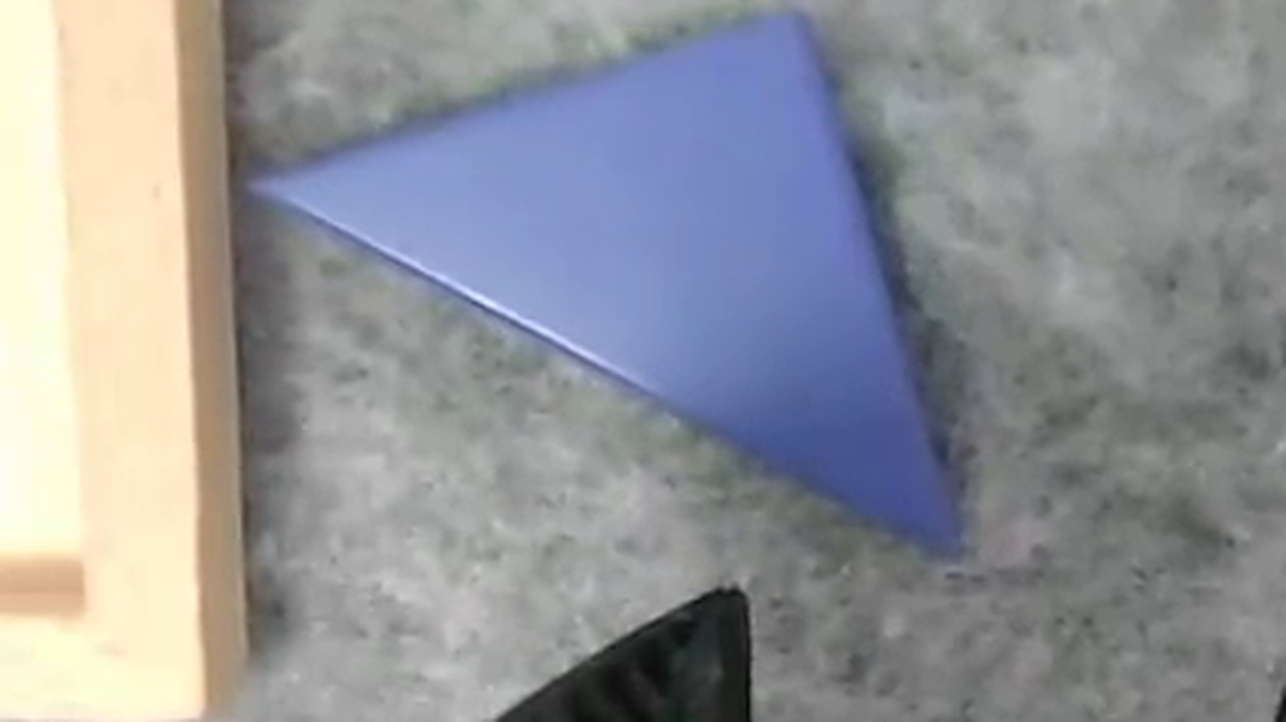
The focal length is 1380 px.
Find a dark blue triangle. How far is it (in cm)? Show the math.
Location: (662, 269)
Edge pixels: (601, 371), (789, 15)
Apparent size = sqrt((789 - 601)**2 + (371 - 15)**2) = 403 px
Actual size ~ 3.4 cm
Depth = focal length * actual size / apparent size = 1380 * 3.4 / 403 = 11.6 cm
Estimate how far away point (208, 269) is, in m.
0.118
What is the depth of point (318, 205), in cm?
11.7
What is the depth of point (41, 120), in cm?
11.8
